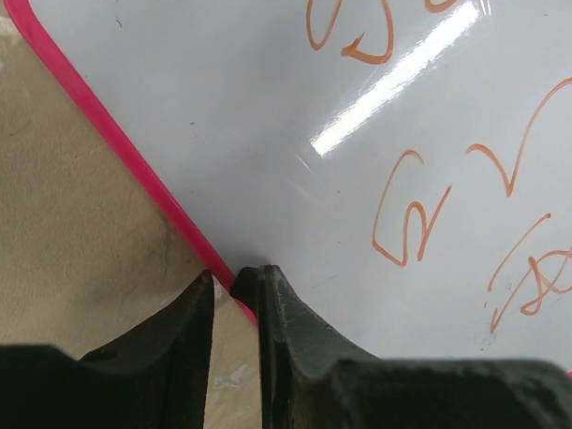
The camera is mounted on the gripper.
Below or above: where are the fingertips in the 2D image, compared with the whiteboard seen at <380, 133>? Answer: below
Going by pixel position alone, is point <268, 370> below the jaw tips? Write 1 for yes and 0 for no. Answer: 1
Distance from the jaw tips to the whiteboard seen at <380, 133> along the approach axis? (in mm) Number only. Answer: 33
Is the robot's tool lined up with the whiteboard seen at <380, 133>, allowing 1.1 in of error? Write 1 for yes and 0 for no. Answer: 0
